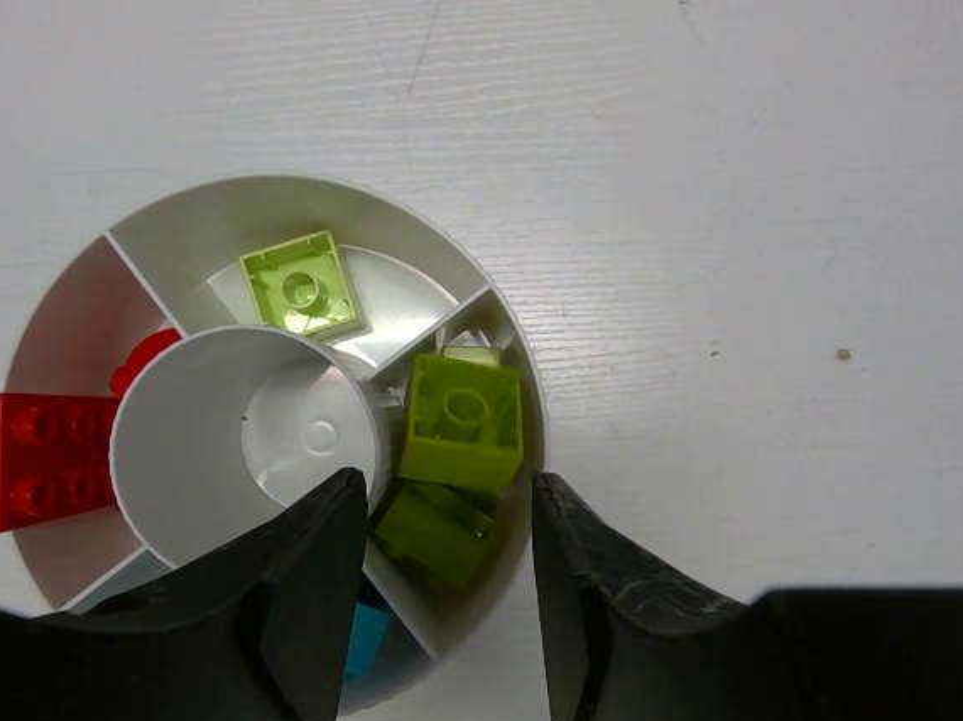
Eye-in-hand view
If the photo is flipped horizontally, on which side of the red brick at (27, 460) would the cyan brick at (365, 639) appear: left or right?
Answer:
Left
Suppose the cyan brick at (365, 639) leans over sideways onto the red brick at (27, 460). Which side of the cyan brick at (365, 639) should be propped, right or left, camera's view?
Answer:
Left
